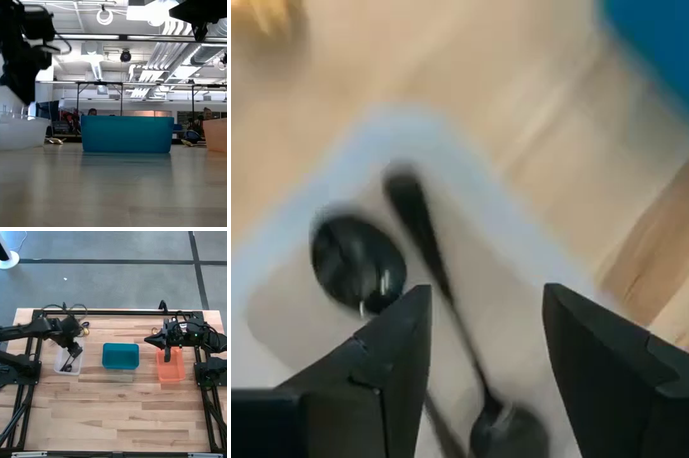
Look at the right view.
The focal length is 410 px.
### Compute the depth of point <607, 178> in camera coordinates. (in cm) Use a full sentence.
The estimated depth of point <607, 178> from the camera is 21.2 cm.

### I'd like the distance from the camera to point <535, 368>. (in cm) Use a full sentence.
From where the picture was taken, point <535, 368> is about 21.0 cm away.

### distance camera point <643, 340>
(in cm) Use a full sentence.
The depth of point <643, 340> is 7.3 cm.

